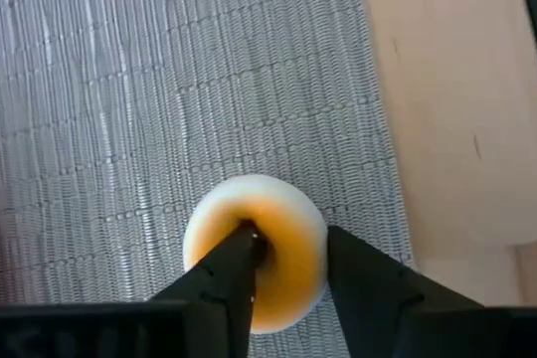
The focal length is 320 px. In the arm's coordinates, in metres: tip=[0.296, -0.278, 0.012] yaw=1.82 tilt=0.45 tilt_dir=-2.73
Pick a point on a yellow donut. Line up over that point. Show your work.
Yellow donut: pixel (256, 198)
Where the gripper would land: (294, 238)
Error right in the picture ≈ -0.011 m
Error up in the picture ≈ 0.013 m
Picture right, in the arm's axes = (cos(yaw), sin(yaw)) = (cos(1.82), sin(1.82)) = (-0.247, 0.969)
Picture up, in the arm's axes = (-sin(yaw), cos(yaw)) = (-0.969, -0.247)
Move = error right × picture right + error up × picture up = -0.011 × (-0.247, 0.969) + 0.013 × (-0.969, -0.247) = (-0.010, -0.014) m
New position = tip + move = (0.296, -0.278) + (-0.010, -0.014) = (0.286, -0.292) m
Length of the move = √((-0.010)² + (-0.014)²) = 0.017 m
Lined up already (within 0.02 m)? 0.017 < 0.02, so yes
